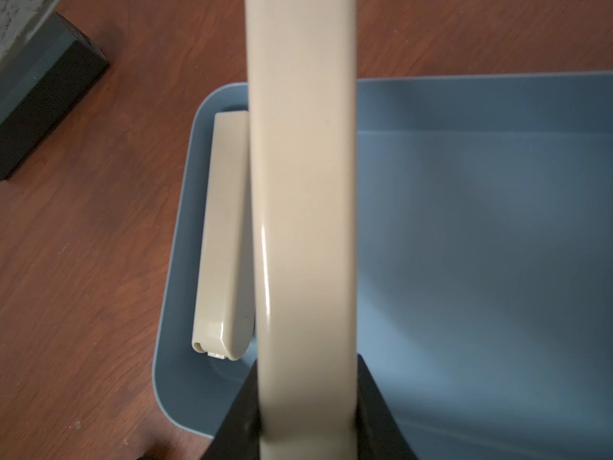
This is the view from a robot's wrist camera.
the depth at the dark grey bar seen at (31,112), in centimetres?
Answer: 23.8 cm.
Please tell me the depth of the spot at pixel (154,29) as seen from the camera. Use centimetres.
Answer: 24.3 cm.
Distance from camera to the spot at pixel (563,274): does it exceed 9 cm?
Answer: Yep.
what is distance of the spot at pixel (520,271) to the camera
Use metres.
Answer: 0.145 m.
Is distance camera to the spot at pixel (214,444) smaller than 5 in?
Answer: Yep.
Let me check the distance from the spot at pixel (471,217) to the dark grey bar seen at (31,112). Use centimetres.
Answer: 36.8 cm.
